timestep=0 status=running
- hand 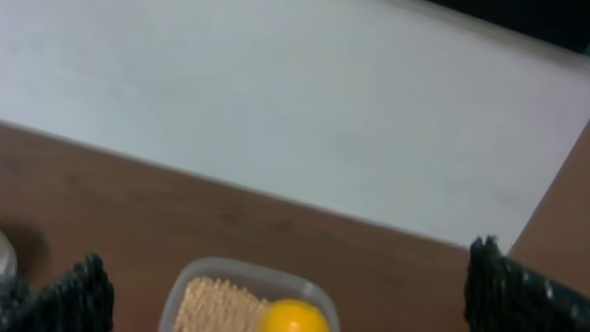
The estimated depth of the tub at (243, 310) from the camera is 344 millimetres.
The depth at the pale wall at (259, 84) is 568 millimetres.
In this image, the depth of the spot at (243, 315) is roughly 338 millimetres.
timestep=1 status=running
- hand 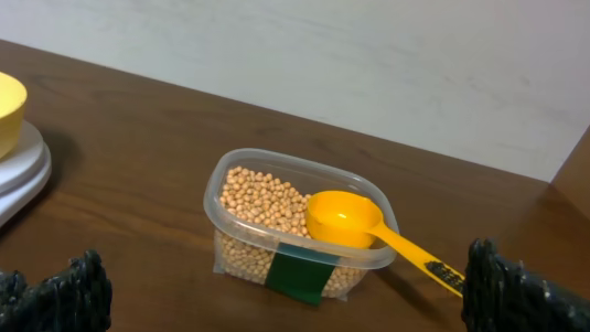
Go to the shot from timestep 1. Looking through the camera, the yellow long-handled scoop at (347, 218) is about 318 millimetres away.
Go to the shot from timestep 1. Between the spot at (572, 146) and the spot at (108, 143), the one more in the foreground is the spot at (108, 143).
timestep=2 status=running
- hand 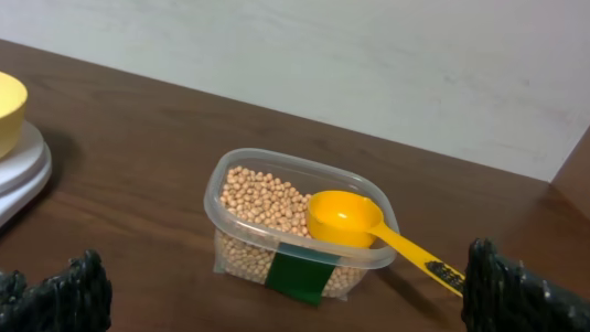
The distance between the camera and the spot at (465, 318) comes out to 94 millimetres.
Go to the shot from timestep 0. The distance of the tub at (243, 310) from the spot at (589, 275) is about 569 millimetres.
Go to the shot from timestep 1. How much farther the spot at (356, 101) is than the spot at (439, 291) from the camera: 265 millimetres.
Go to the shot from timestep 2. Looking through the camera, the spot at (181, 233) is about 324 millimetres away.
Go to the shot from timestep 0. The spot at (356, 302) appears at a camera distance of 485 millimetres.
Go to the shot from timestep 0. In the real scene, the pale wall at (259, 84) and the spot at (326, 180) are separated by 209 millimetres, point to point.
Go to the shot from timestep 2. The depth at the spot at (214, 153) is 451 millimetres.
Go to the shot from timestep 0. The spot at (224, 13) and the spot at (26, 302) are 518 millimetres apart.
